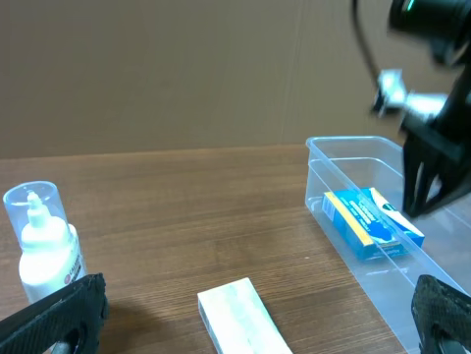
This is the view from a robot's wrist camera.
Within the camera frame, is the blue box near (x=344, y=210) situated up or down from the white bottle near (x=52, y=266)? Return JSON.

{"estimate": "up"}

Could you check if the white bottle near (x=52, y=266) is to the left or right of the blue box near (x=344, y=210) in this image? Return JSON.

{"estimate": "left"}

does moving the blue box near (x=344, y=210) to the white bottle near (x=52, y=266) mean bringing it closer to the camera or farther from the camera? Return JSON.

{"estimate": "closer"}

